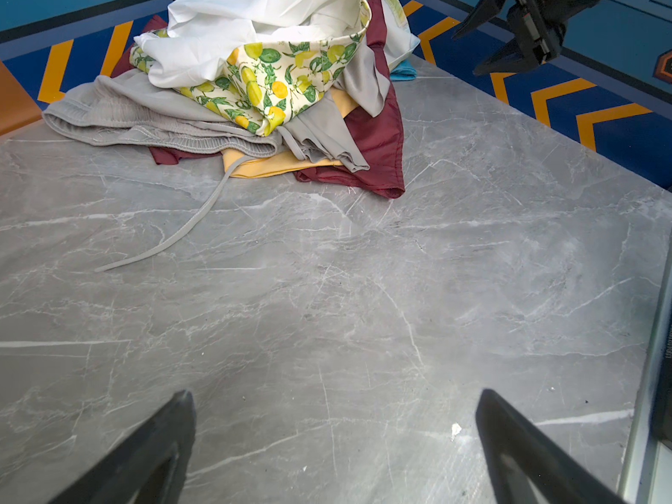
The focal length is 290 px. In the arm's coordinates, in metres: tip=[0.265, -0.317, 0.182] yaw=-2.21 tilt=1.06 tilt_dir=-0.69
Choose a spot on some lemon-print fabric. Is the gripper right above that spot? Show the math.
Lemon-print fabric: at (277, 77)
Where the gripper would land: (317, 432)
Error right in the image ≈ -0.060 m
Error up in the image ≈ 0.339 m
Image right, in the arm's axes = (cos(yaw), sin(yaw)) = (cos(-2.21), sin(-2.21)) = (-0.597, -0.803)
Image up, in the arm's axes = (-sin(yaw), cos(yaw)) = (0.803, -0.597)
Move = error right * image right + error up * image up = -0.060 * (-0.597, -0.803) + 0.339 * (0.803, -0.597) = (0.308, -0.154) m
Goal = tip + move = (0.265, -0.317) + (0.308, -0.154) = (0.573, -0.471) m
Distance to move = sqrt(0.308^2 + (-0.154)^2) = 0.344 m
Lined up (within 0.02 m)? 0.344 >= 0.02, so no
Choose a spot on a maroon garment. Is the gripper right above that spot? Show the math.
Maroon garment: at (377, 134)
Where the gripper would land: (317, 432)
Error right in the image ≈ 0.074 m
Error up in the image ≈ 0.331 m
Image right, in the arm's axes = (cos(yaw), sin(yaw)) = (cos(-2.21), sin(-2.21)) = (-0.597, -0.803)
Image up, in the arm's axes = (-sin(yaw), cos(yaw)) = (0.803, -0.597)
Move = error right * image right + error up * image up = 0.074 * (-0.597, -0.803) + 0.331 * (0.803, -0.597) = (0.222, -0.257) m
Goal = tip + move = (0.265, -0.317) + (0.222, -0.257) = (0.487, -0.574) m
Distance to move = sqrt(0.222^2 + (-0.257)^2) = 0.340 m
Lined up (within 0.02 m)? 0.340 >= 0.02, so no
